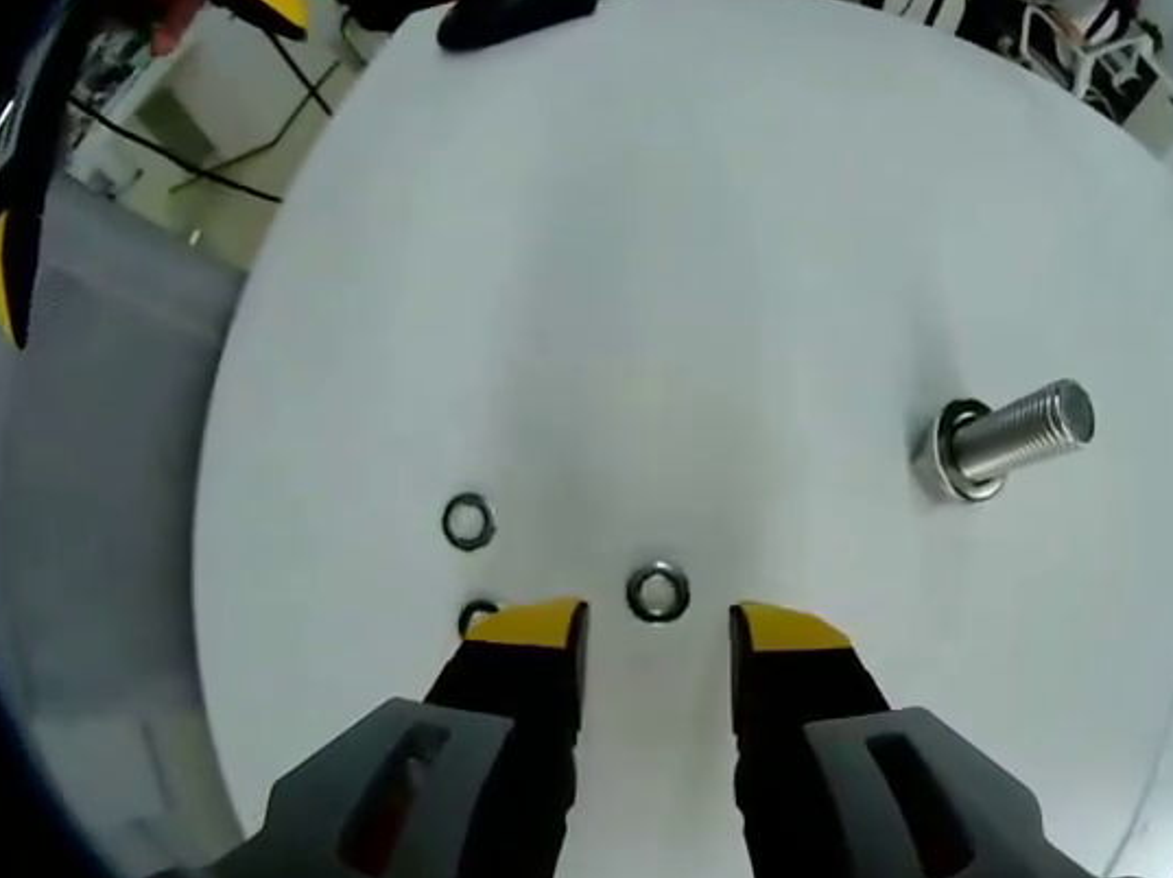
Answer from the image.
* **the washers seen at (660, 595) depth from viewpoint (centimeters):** 13.3
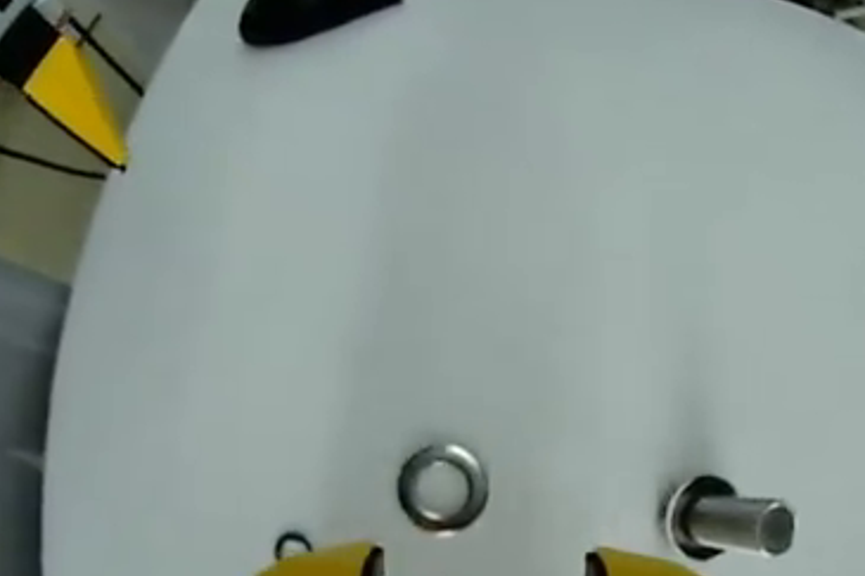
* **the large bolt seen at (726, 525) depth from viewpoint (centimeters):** 14.4
